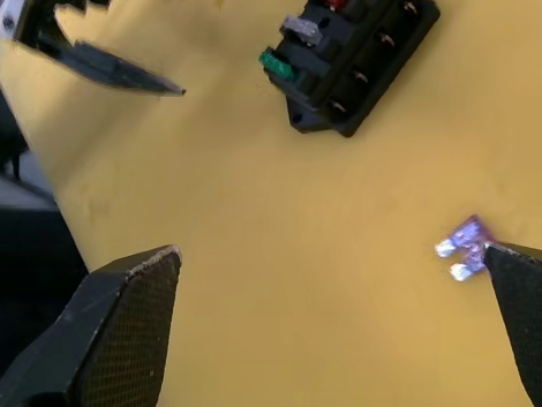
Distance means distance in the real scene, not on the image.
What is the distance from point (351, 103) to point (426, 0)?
0.051 m

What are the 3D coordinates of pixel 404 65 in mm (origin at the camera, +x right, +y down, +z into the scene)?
(56, -58, 190)

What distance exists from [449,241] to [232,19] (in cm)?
18.0

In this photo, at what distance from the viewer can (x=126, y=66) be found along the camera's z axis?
8.60 inches

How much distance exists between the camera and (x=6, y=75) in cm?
47.0

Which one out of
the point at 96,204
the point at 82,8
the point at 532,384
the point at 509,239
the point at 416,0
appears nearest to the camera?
the point at 532,384

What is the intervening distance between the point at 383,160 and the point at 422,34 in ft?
0.179

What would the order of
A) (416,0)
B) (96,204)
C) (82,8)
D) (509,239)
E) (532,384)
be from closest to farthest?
(532,384)
(509,239)
(416,0)
(82,8)
(96,204)

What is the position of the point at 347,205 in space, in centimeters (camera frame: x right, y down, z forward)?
(3.2, 0.1, 18.9)

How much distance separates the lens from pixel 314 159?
20.5 centimetres

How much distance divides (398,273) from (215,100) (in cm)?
14.2

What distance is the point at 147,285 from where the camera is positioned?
0.265 feet

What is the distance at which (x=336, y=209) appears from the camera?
0.192 metres

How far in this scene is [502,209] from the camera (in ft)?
0.495

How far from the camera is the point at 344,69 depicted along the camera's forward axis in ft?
0.604

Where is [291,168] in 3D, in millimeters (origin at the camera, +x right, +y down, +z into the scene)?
(10, -16, 211)

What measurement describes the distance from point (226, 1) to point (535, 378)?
0.254 m

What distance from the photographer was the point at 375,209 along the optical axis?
0.593 feet

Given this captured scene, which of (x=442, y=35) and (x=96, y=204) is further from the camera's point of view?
(x=96, y=204)

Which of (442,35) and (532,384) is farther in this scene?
(442,35)

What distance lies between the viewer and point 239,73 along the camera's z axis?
0.247m

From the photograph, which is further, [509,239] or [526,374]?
[509,239]

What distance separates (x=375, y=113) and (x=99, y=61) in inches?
5.16
